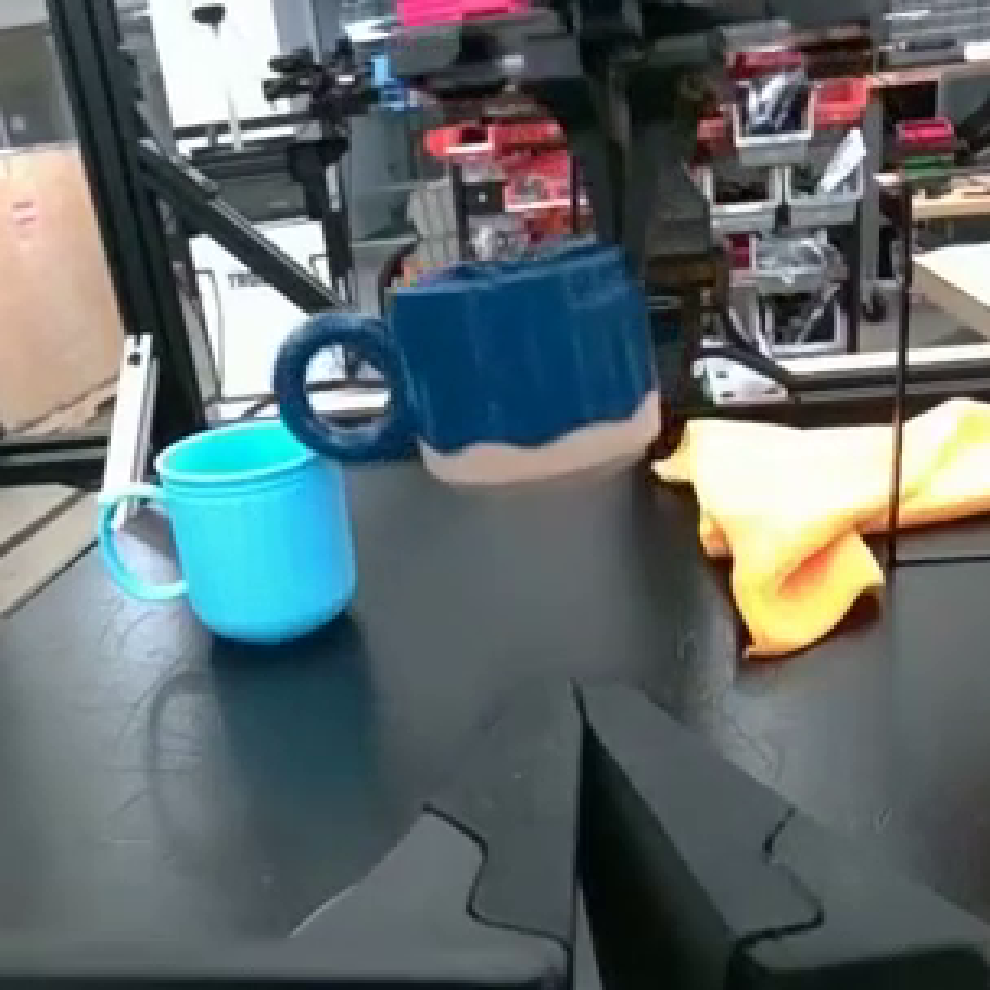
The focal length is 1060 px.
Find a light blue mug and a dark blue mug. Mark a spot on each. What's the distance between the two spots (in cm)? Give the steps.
Light blue mug: at (249, 490), depth ~ 47.6 cm
Dark blue mug: at (509, 350), depth ~ 40.6 cm
Difference in the image plane ~ 12.5 cm
Depth difference = 47.6 - 40.6 = 7.0 cm
Straight-line distance = sqrt(difference in the image plane**2 + depth difference**2) = sqrt(12.5**2 + 7.0**2) = 14.3 cm
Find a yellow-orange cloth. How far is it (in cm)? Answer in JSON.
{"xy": [792, 483], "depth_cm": 54.8}
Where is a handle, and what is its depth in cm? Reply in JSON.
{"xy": [154, 594], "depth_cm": 56.3}
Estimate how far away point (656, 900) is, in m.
0.072
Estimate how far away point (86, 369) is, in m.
3.883
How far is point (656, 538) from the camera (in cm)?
58.2
